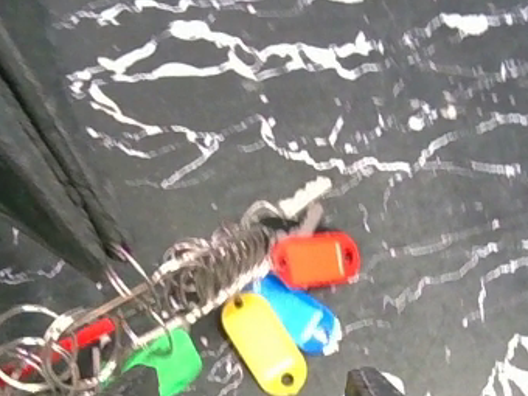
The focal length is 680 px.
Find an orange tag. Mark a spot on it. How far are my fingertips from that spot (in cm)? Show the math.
Where the fingertips would meet: at (248, 380), depth ≈ 14.9 cm
Orange tag: at (317, 261), depth ≈ 30.3 cm
Forward = object depth − fingertip depth = 30.3 − 14.9 = 15.4 cm
Right of the fingertips ≈ 2.3 cm
Down from the fingertips ≈ -3.5 cm
Straight-line distance = √(forward² + right² + down²) = √(15.4² + 2.3² + (-3.5)²) = 16.0 cm
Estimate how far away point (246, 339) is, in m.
0.290
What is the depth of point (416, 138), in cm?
35.5
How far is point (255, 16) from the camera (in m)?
0.371
